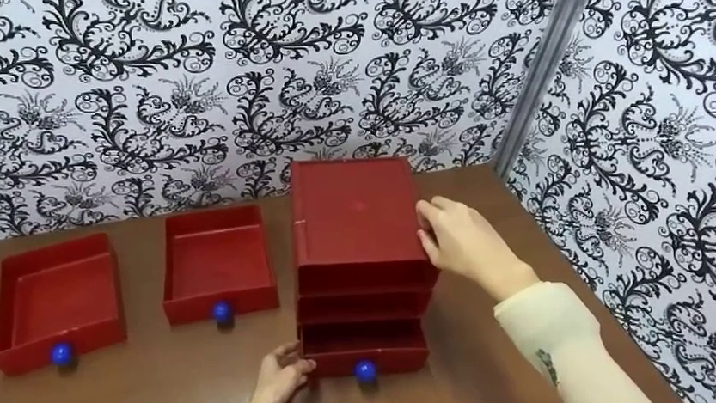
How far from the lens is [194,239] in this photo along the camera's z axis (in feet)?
2.722

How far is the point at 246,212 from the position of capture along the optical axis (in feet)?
2.778

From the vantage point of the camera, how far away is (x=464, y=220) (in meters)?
0.536

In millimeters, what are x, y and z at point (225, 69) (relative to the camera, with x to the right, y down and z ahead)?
(-208, -208, 683)

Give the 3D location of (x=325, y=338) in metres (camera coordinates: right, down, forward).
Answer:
(-0.052, 0.217, 0.715)

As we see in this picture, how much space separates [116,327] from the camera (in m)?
0.663

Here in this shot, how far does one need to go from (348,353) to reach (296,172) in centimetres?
27.3

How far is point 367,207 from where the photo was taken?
0.655 m

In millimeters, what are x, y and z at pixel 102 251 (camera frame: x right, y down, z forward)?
(-448, 90, 734)

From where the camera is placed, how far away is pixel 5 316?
0.677m

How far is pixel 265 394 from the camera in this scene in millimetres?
540

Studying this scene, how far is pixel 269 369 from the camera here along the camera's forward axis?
1.938 ft

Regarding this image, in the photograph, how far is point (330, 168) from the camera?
0.678m

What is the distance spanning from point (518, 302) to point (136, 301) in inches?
23.44
